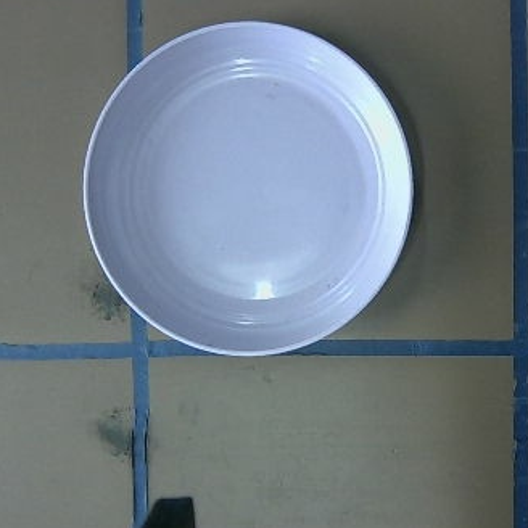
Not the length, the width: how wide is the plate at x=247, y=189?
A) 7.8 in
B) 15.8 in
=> A
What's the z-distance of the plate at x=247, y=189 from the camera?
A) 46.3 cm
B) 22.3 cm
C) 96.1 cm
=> A
